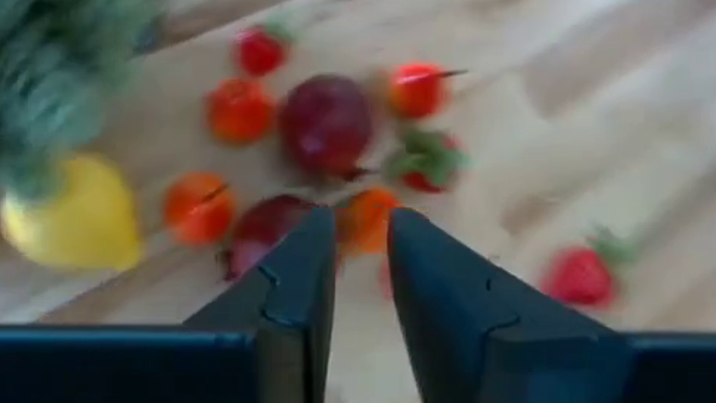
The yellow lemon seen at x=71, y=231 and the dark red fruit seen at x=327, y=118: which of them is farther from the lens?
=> the dark red fruit
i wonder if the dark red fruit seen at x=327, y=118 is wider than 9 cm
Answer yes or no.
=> no
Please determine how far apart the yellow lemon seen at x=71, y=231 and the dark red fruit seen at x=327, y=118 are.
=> about 11.6 cm
